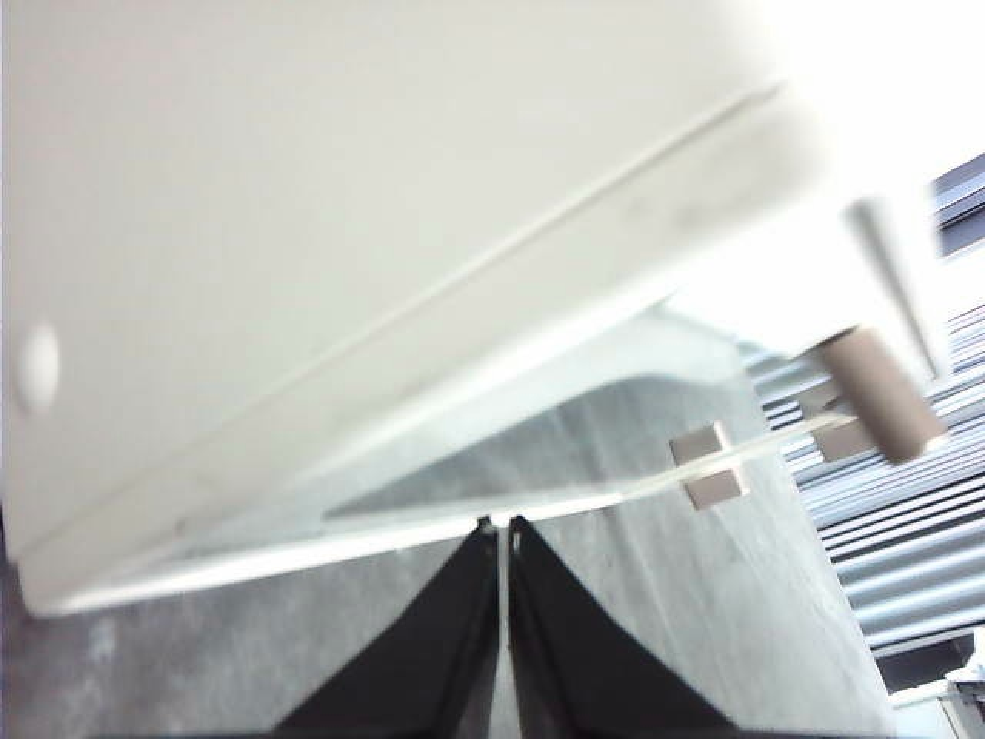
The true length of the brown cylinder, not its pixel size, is 2.7 cm.
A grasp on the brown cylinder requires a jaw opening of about 1.2 cm.
